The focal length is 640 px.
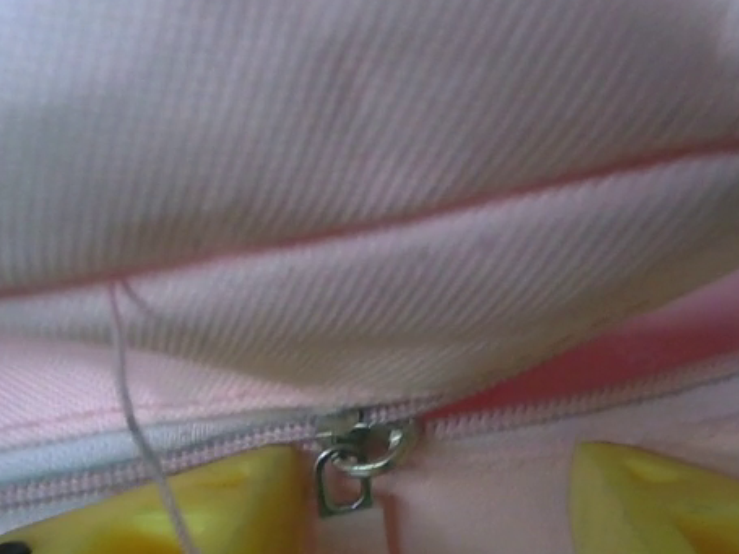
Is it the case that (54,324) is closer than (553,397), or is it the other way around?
(54,324)

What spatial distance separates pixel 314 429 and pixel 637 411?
57 mm

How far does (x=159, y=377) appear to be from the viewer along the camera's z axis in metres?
0.098

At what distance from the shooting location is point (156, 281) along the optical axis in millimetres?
76

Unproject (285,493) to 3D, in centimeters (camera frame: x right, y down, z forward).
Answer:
(-1.1, 2.8, 8.6)

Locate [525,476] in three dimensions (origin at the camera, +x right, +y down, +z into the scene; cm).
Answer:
(2.7, 3.5, 11.1)

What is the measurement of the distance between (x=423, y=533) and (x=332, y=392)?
0.115 feet

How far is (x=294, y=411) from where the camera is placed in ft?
0.338

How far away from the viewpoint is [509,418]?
111 millimetres

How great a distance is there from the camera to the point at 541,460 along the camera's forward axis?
0.111 m

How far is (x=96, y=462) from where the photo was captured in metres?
0.112

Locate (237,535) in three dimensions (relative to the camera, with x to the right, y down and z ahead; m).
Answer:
(-0.014, 0.027, 0.070)

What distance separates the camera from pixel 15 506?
115 millimetres

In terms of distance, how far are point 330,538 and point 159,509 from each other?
4.4 cm

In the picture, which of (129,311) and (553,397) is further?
(553,397)

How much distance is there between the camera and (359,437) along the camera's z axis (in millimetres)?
108

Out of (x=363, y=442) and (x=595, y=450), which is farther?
(x=363, y=442)

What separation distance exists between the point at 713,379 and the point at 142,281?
3.76 inches

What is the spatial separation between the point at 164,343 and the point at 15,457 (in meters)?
0.048

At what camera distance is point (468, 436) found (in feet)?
0.366

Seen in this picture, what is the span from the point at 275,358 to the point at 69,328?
26 millimetres
